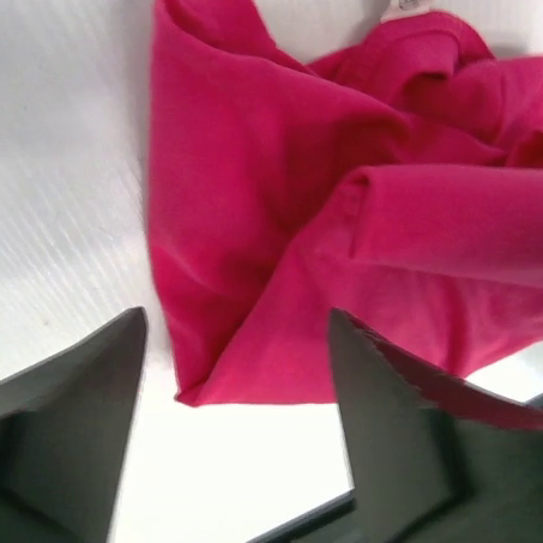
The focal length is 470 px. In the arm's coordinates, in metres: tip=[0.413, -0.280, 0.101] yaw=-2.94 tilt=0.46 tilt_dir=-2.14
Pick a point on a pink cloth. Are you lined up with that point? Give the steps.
Pink cloth: pixel (335, 182)
Where the gripper would land: (193, 236)
Gap right in the picture: about 0.058 m
Gap up in the picture: about 0.020 m
Picture right, in the arm's axes = (cos(yaw), sin(yaw)) = (cos(-2.94), sin(-2.94)) = (-0.980, -0.200)
Picture up, in the arm's axes = (-sin(yaw), cos(yaw)) = (0.200, -0.980)
Move = gap right * picture right + gap up * picture up = 0.058 * (-0.980, -0.200) + 0.020 * (0.200, -0.980) = (-0.053, -0.031) m
Goal = tip + move = (0.413, -0.280) + (-0.053, -0.031) = (0.360, -0.311) m
Distance to move = sqrt((-0.053)^2 + (-0.031)^2) = 0.061 m
Lined up (within 0.02 m)? 0.061 >= 0.02, so no
